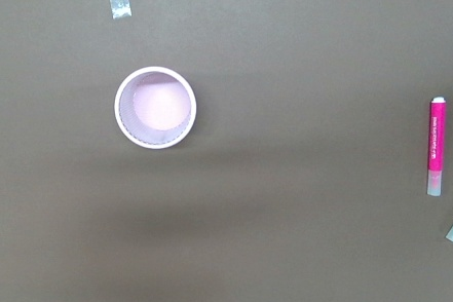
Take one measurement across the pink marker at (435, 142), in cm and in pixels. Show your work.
Real size ~ 13.4 cm
Edge pixels: (433, 195), (438, 97)
Apparent size = sqrt((438 - 433)**2 + (195 - 97)**2) = 98 px
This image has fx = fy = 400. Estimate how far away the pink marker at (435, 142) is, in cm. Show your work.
Distance from the camera = focal length * real size / apparent size = 400 * 13.4 / 98 = 54.7 cm
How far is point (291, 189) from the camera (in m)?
0.551
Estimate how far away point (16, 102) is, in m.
0.540
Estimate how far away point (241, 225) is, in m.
0.568
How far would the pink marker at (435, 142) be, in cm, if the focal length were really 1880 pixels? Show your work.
Distance from the camera = focal length * real size / apparent size = 1880 * 13.4 / 98 = 257.1 cm
